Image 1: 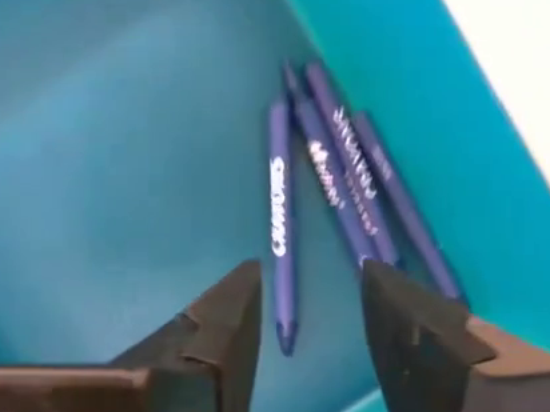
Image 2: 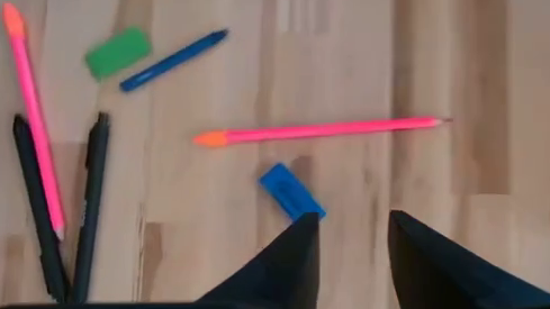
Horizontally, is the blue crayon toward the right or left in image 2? Left
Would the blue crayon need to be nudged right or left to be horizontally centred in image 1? Left
